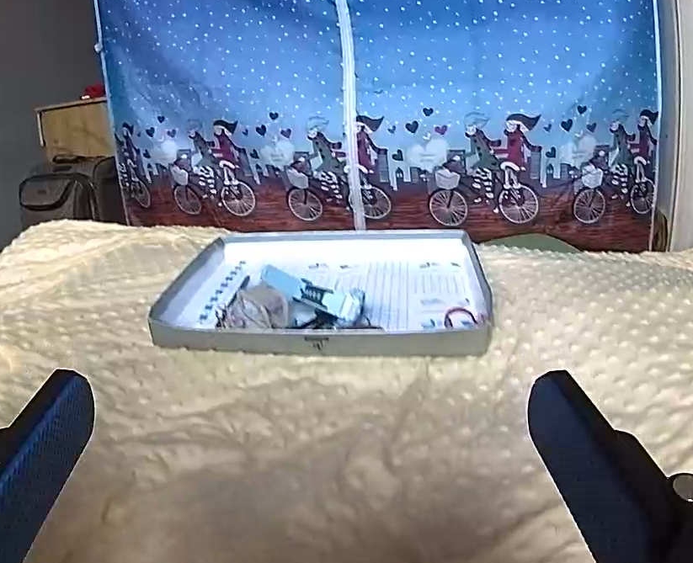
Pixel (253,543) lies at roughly 0.27 m from the camera.
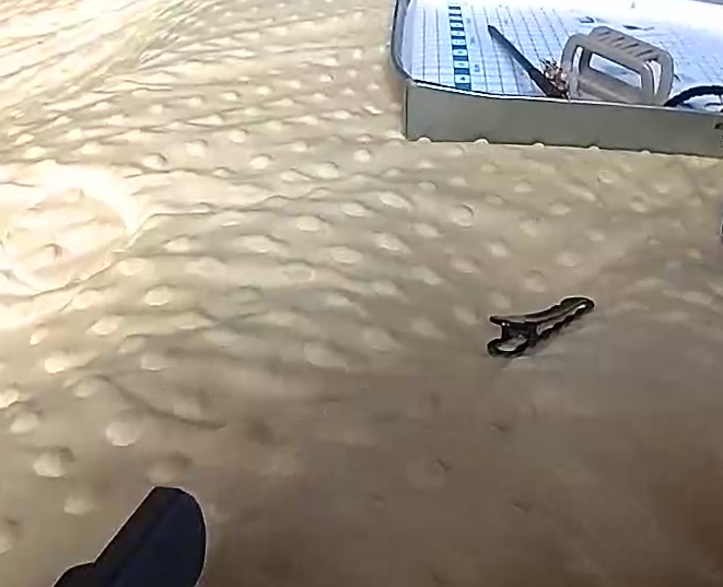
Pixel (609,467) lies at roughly 0.15 m from the camera.
